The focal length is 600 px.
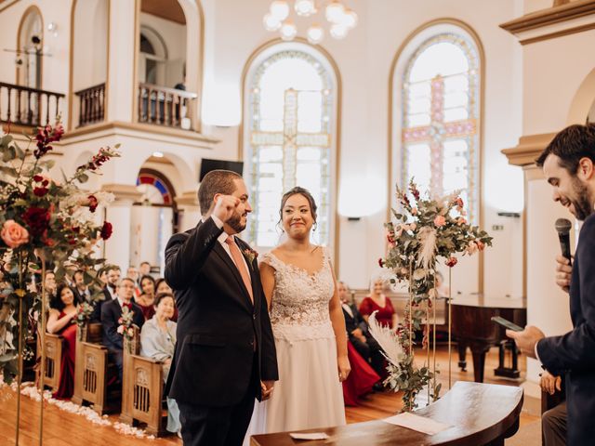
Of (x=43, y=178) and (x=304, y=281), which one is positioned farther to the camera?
(x=304, y=281)

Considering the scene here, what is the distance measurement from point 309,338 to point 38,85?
12.5 meters

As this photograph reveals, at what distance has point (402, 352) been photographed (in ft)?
12.8

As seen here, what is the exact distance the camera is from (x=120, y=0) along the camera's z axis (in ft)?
34.3

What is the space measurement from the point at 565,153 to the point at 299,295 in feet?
5.04

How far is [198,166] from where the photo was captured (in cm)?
1145

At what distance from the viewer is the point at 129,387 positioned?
17.7 feet

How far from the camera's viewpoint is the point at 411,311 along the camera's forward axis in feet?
13.0

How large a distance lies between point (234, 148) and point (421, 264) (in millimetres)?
8359

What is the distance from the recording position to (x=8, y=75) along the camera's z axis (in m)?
13.9

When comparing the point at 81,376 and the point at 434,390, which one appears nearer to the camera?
the point at 434,390

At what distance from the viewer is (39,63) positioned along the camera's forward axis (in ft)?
43.8

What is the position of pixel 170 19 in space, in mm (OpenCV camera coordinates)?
(-3288, -5287, 15422)

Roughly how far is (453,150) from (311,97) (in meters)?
3.11

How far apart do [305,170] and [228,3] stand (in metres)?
3.60

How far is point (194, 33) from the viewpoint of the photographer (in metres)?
11.6

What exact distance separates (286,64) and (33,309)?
10.7m

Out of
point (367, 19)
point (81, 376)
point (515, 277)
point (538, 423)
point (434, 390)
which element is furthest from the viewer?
point (367, 19)

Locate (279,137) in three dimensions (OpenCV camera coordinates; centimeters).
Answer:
(-37, -174, 1218)

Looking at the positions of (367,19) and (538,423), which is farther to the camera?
(367,19)

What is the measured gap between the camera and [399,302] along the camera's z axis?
32.8ft

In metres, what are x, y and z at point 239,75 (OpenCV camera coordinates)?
(-1.15, -2.92, 11.79)

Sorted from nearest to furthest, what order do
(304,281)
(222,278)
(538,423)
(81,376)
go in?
(222,278)
(304,281)
(538,423)
(81,376)
